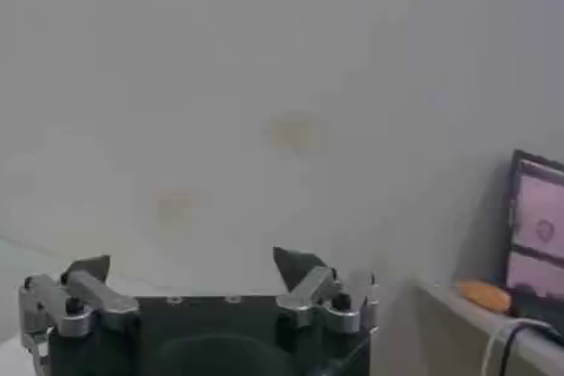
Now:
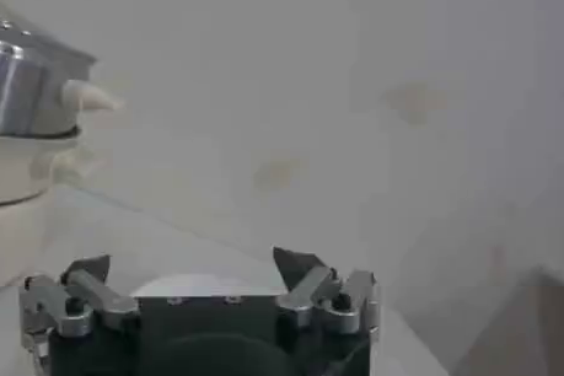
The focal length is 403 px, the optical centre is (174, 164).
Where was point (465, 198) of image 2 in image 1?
[346, 220]
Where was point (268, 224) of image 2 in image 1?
[170, 255]
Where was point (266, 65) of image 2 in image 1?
[157, 103]
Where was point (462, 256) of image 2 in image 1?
[349, 273]
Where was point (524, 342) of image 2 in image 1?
[406, 348]
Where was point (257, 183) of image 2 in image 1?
[156, 216]
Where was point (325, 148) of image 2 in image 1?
[217, 179]
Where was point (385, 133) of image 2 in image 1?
[271, 163]
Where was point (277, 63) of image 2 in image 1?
[167, 100]
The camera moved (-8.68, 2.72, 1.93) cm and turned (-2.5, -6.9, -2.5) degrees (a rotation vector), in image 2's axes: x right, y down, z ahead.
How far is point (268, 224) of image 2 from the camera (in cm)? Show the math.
In image 1: (170, 255)
Lens distortion: small
Corrected for the turn = (170, 255) rotated by (2.5, 6.9, 2.5) degrees = (215, 238)
Disparity in x = 215 - 268 = -53 px
Pixels from centre = 215 - 174 = 41 px
Depth = (focal length × move right - pixels from centre × move ahead) / disparity = (403 × (-8.68) - 41 × 1.93) / (-53) = (-3498.04 - 79.13) / (-53) = -3577.17 / (-53) = 67.5 cm
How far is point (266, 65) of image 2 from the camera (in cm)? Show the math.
In image 1: (157, 103)
Lens distortion: small
Corrected for the turn = (157, 103) rotated by (2.5, 6.9, 2.5) degrees = (209, 85)
Disparity in x = 209 - 266 = -57 px
Pixels from centre = 209 - 174 = 35 px
Depth = (focal length × move right - pixels from centre × move ahead) / disparity = (403 × (-8.68) - 35 × 1.93) / (-57) = (-3498.04 - 67.55) / (-57) = -3565.59 / (-57) = 62.6 cm
